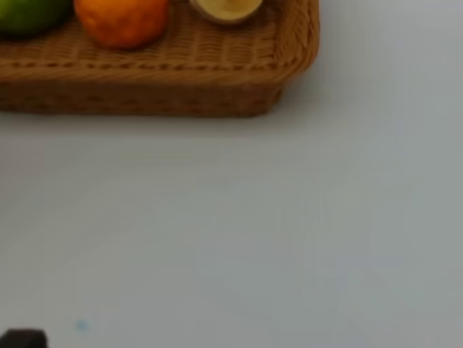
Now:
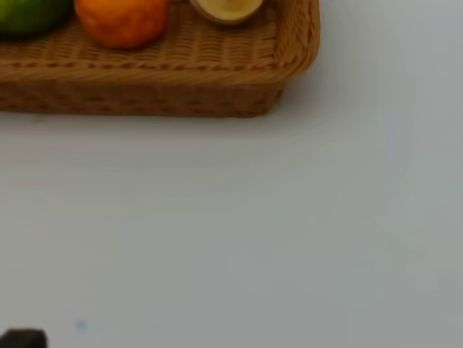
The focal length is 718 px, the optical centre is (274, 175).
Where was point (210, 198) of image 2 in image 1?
[210, 197]
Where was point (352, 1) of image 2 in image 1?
[352, 1]
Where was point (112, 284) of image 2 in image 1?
[112, 284]
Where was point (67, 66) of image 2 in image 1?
[67, 66]
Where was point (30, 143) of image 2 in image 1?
[29, 143]
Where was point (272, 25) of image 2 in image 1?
[271, 25]
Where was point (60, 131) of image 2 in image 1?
[60, 131]
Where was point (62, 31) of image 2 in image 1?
[61, 31]
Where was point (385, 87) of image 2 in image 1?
[385, 86]
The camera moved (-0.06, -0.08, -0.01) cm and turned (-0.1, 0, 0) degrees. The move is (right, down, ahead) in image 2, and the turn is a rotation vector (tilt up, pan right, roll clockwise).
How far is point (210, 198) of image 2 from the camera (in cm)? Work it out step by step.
Match in image 1: (210, 197)
Lens distortion: small
With the camera's turn undone = (210, 197) rotated by (0.1, 0, 0) degrees = (210, 196)
Shift in y = 196 - 198 = -2 px, too small to triangulate
Estimated depth ≈ 53.1 cm
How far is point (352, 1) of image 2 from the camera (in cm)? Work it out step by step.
Match in image 1: (352, 1)
Lens distortion: small
With the camera's turn undone = (352, 1) rotated by (0.1, 0, 0) degrees = (352, 0)
Shift in y = 0 - 1 = -1 px, too small to triangulate
Estimated depth ≈ 71.7 cm
